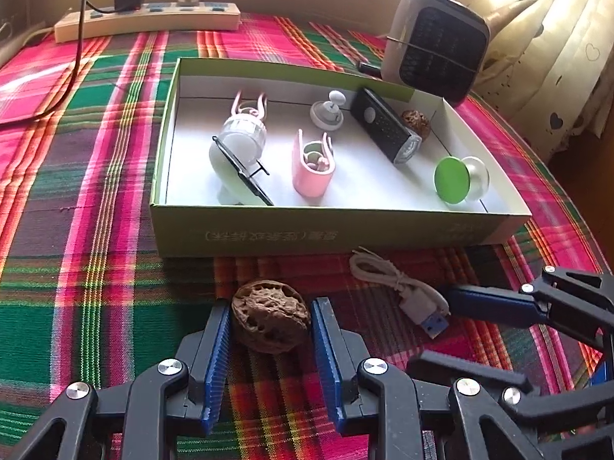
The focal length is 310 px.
Please determine how far apart the checked cloth at column 17, row 238 and the power strip at column 149, row 21 are. [centimetres]
32.4 centimeters.
Ignore everything else; how wide is the brown walnut? [centimetres]
2.8 centimeters.
I'd like to know the distance between the dark torch at column 387, row 132 and the brown walnut at column 270, row 323. [centimetres]
17.3 centimeters.
How far into the scene is the green box, counting from the camera? [centimetres]
13.6 centimeters.
What is the distance between the green box at column 321, row 233 and the white knob at column 326, row 112, measured point to point? [centimetres]
11.3 centimeters.
